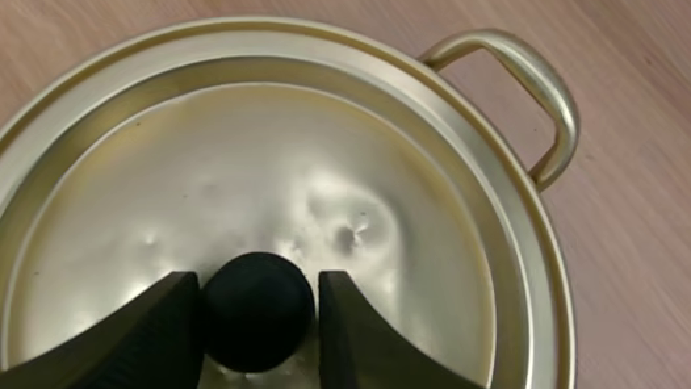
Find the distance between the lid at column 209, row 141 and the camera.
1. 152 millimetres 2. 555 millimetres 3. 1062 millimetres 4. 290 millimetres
1
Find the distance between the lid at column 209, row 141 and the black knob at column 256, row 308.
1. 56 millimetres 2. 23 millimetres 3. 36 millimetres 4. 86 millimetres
1
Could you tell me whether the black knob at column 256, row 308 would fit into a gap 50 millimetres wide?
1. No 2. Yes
2
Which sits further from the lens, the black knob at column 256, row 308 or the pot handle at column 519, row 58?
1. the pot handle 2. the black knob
1
